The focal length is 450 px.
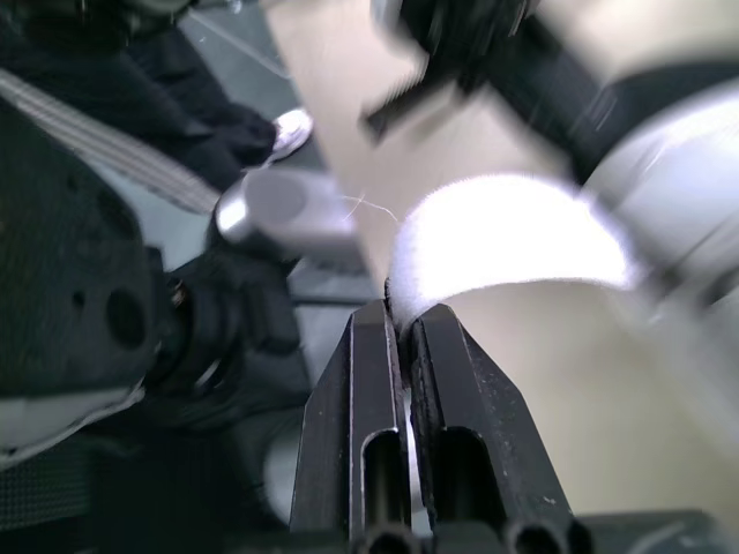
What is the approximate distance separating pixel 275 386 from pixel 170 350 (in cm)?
8.5

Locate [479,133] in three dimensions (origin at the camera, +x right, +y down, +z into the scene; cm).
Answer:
(5.1, -6.8, 20.9)

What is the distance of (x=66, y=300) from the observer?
0.17 m

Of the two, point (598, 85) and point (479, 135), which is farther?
point (479, 135)

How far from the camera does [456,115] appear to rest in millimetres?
216

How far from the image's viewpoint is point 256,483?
318 millimetres

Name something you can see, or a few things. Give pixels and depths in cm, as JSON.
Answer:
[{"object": "white strap", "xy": [507, 248], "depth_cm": 7.9}]

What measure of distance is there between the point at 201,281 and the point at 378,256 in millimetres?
153

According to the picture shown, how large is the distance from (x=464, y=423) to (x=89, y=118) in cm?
74.8

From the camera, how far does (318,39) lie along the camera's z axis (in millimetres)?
265

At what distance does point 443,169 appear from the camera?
21.3cm

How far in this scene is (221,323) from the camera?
0.991 ft

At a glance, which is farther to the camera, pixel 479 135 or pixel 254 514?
pixel 254 514

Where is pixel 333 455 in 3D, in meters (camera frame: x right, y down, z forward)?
(-0.005, 0.024, 0.060)

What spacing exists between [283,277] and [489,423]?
340mm

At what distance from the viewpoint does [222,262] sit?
33.7 cm

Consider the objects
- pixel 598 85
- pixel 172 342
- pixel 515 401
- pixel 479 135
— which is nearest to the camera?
pixel 515 401

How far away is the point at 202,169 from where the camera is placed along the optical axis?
763 millimetres
